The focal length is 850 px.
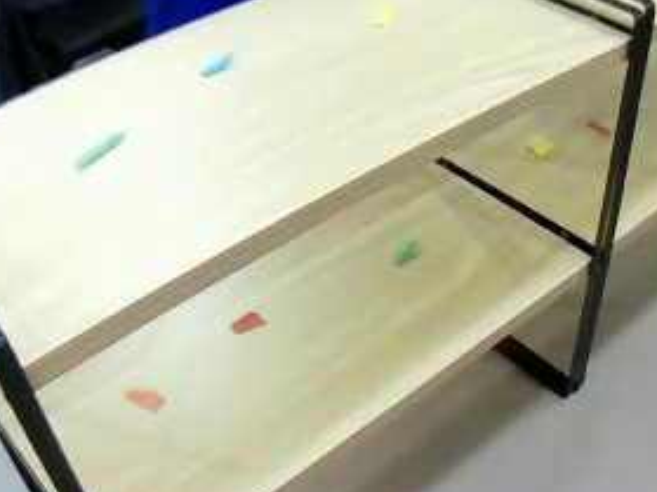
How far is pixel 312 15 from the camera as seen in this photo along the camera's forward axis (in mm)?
522

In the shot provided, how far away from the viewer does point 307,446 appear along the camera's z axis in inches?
19.65

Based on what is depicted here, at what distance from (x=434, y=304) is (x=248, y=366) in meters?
0.134

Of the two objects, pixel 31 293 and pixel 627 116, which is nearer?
pixel 31 293

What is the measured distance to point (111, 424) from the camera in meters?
0.518

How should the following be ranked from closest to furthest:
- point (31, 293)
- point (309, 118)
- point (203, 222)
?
point (31, 293) → point (203, 222) → point (309, 118)

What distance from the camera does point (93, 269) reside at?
0.355 meters

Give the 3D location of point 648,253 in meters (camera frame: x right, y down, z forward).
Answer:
(0.330, 0.003, 0.843)

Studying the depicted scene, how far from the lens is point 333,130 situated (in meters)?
0.420

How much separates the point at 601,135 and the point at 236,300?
14.04 inches

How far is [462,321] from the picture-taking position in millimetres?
567

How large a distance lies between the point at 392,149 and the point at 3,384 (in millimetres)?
207

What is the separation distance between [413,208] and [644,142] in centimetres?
22.6

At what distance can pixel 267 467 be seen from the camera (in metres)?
0.489

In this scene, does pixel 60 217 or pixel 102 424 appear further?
pixel 102 424

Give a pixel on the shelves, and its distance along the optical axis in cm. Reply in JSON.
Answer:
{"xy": [314, 123], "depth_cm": 42.6}

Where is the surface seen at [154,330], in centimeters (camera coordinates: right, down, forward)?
(-12.0, 5.7, 57.8)

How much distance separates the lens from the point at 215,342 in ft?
1.861
